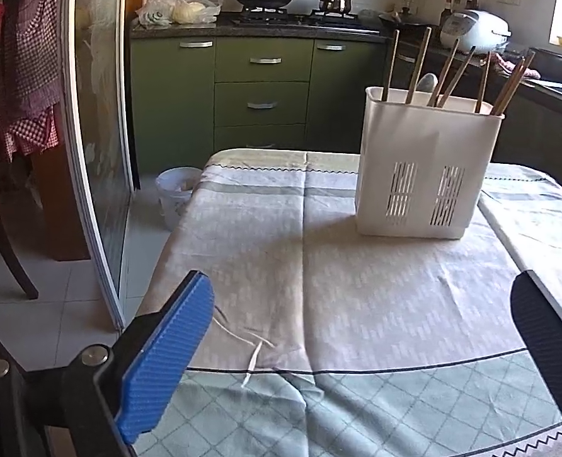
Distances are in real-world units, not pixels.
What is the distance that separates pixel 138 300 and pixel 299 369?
114.9 centimetres

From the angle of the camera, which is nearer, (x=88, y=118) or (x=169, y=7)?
(x=88, y=118)

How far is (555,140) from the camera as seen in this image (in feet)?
3.030

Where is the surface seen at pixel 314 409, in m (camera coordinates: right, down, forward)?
(0.018, 0.129, 0.255)

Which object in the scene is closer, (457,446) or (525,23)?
(457,446)

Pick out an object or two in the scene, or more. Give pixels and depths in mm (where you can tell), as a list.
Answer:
- stove (295,17)
- small bin (179,193)
- white slotted utensil holder (426,168): 380 mm
- glass sliding door (103,111)

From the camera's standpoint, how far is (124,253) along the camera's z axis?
1504mm

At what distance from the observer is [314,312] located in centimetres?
33.8

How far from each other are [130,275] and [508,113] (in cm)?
147.7

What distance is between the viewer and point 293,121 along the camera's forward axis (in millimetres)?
1918

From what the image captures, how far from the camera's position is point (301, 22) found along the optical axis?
1781 mm

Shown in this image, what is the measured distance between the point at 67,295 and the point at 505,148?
1.657m

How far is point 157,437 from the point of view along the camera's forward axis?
232 millimetres

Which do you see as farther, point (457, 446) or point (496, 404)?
point (496, 404)

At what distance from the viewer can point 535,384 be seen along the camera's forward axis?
252mm

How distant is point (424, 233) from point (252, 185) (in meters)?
0.238

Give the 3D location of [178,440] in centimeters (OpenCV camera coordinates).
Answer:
(-7.6, 14.5, 23.2)

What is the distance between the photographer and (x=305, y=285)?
0.368 m
